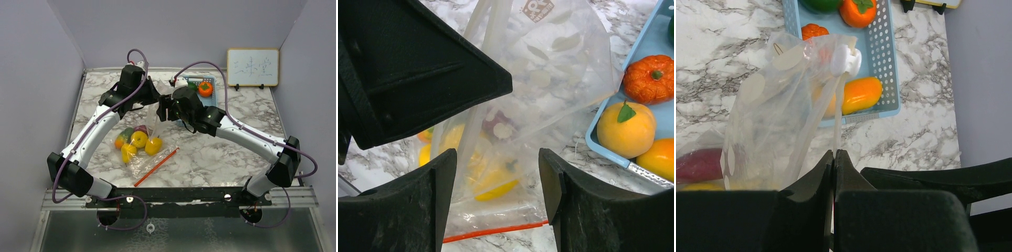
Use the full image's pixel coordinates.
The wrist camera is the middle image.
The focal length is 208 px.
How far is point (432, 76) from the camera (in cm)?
10.1
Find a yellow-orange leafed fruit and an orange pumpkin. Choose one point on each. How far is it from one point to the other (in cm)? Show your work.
Yellow-orange leafed fruit: pixel (627, 129), depth ≈ 27.1 cm
Orange pumpkin: pixel (650, 79), depth ≈ 30.5 cm
Difference in the image plane ≈ 9.3 cm
Depth difference = 30.5 - 27.1 = 3.4 cm
Straight-line distance = sqrt(difference in the image plane^2 + depth difference^2) = sqrt(9.3^2 + 3.4^2) = 9.9 cm
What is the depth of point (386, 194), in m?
0.07
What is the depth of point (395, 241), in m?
0.07
